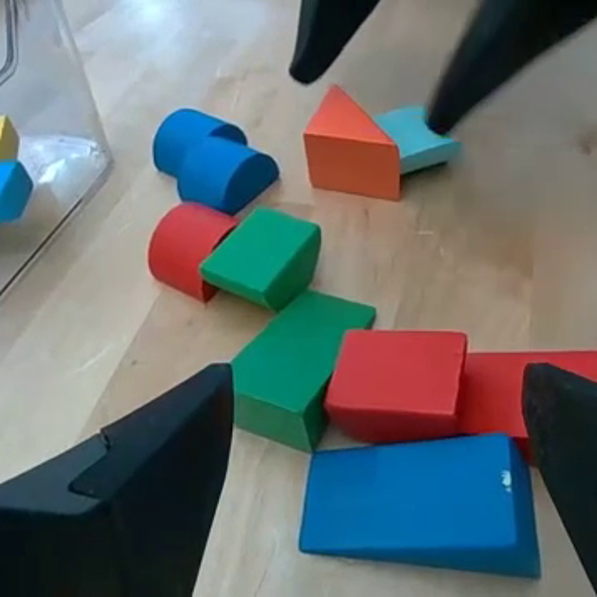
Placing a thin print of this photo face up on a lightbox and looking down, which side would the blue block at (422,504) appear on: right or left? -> Right
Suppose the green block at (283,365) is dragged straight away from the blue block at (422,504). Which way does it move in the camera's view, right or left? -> Left
